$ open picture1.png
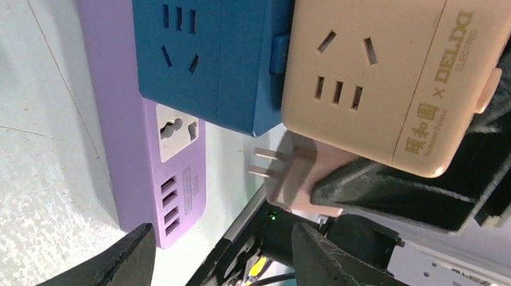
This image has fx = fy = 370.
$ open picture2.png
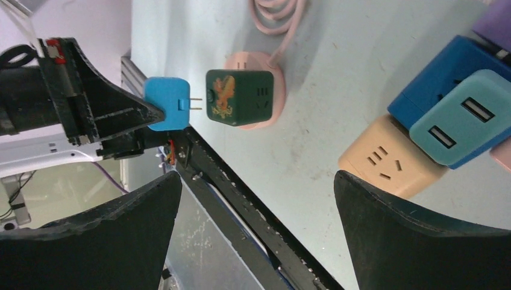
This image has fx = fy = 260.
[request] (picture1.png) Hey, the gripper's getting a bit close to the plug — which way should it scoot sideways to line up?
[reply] right
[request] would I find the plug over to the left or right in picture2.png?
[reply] right
